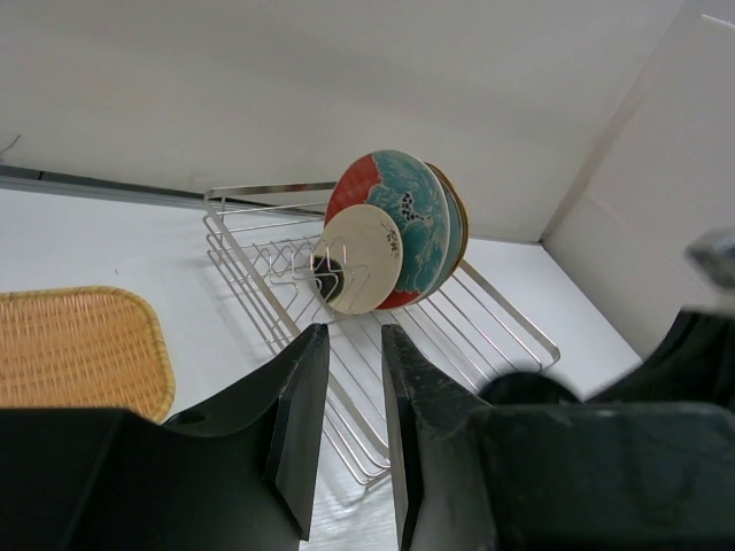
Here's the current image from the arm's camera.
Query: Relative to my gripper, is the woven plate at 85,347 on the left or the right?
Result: left
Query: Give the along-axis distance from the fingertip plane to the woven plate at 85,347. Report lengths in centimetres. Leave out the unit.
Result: 14.9
